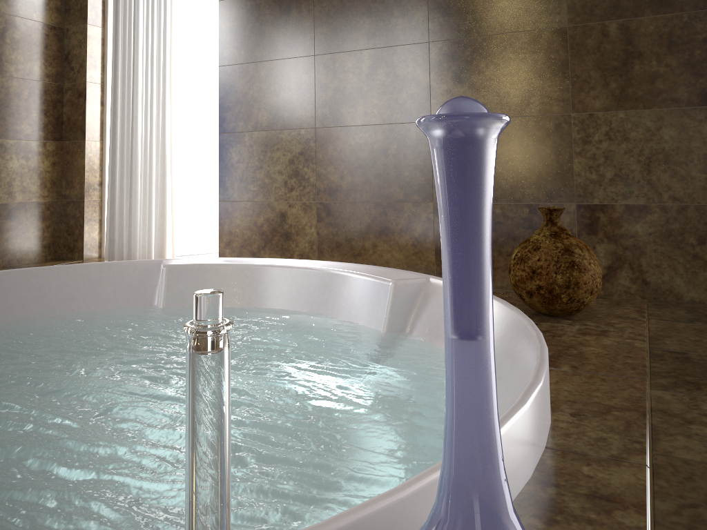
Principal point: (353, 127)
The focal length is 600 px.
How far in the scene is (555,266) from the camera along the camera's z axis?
57.0 inches

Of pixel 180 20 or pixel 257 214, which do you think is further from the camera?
pixel 180 20

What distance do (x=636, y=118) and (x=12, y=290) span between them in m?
2.24

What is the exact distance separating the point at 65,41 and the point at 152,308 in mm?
2436

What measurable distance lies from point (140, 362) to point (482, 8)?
6.30 ft

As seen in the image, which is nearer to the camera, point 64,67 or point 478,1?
point 478,1

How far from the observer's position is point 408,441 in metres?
0.92

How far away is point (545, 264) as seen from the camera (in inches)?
57.3

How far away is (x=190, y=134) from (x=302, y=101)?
1347 millimetres

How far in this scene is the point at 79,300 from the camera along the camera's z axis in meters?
1.89

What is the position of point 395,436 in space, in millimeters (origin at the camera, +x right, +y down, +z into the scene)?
(65, 482, 931)

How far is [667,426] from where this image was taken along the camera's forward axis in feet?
3.73

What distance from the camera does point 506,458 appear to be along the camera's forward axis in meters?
0.66

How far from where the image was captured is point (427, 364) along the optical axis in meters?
1.29

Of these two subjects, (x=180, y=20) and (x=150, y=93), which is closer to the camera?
(x=150, y=93)

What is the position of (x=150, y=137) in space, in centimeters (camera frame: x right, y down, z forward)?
(-112, 5, 330)

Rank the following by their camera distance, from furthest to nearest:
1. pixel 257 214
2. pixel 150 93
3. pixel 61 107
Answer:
pixel 61 107
pixel 150 93
pixel 257 214

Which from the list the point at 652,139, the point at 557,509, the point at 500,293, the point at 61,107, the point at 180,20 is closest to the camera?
the point at 557,509

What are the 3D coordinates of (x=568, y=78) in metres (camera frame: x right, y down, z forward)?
(0.87, -0.20, 2.40)

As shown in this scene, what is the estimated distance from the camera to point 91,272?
6.41ft

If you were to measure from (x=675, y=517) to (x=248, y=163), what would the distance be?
96.8 inches

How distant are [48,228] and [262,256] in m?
1.48

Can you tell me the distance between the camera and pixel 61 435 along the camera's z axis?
95 cm
